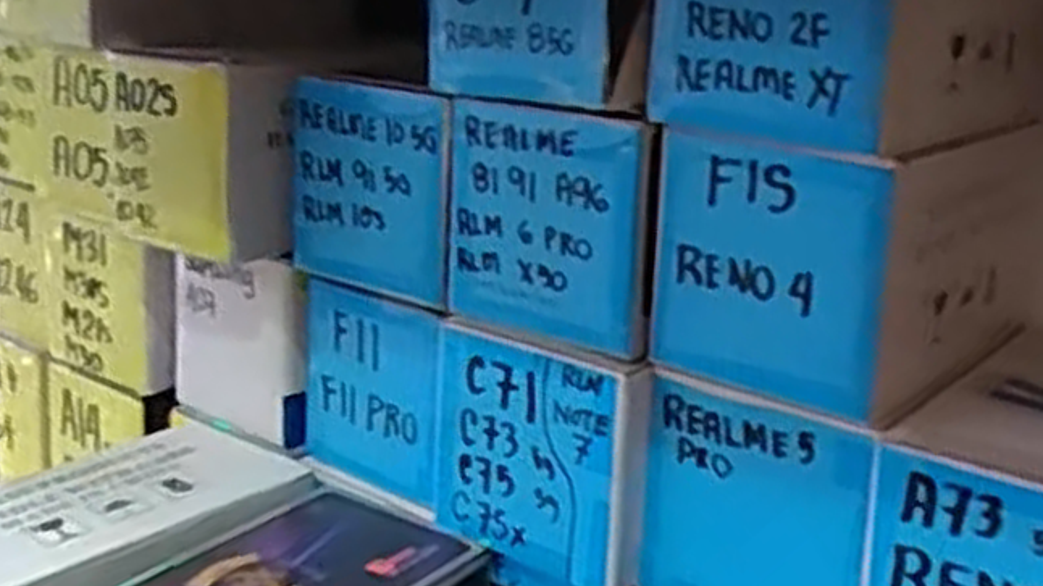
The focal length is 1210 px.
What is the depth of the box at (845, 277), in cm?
49.1
